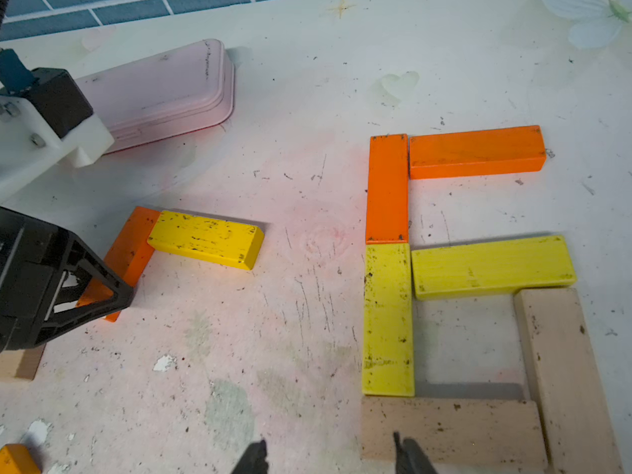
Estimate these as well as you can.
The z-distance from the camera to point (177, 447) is 21 cm.
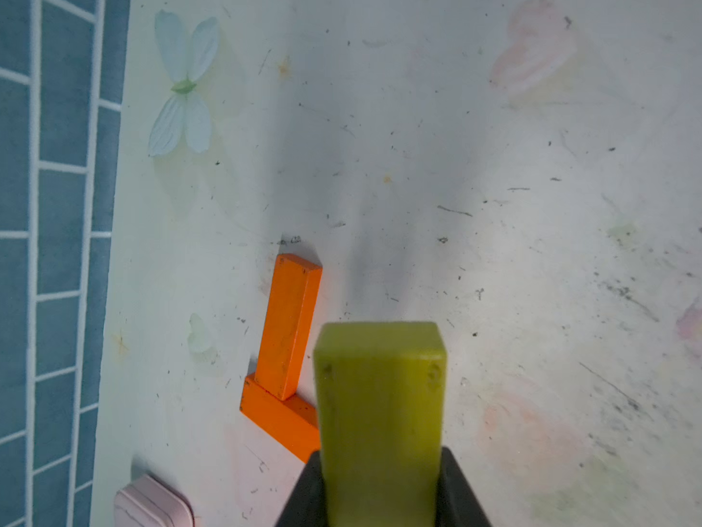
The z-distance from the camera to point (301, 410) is 22 cm.
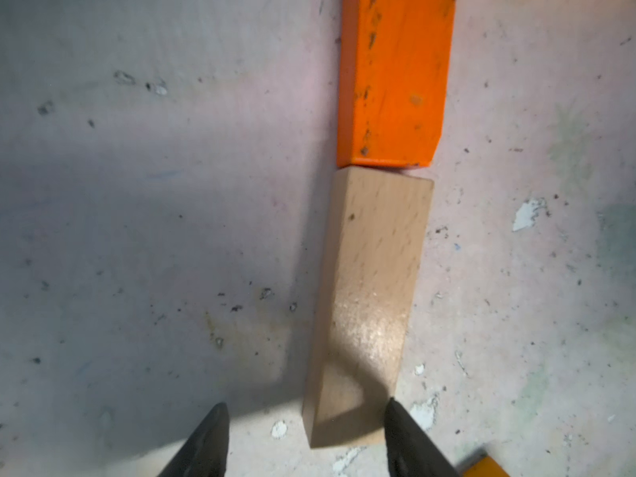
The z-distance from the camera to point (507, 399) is 13 cm.
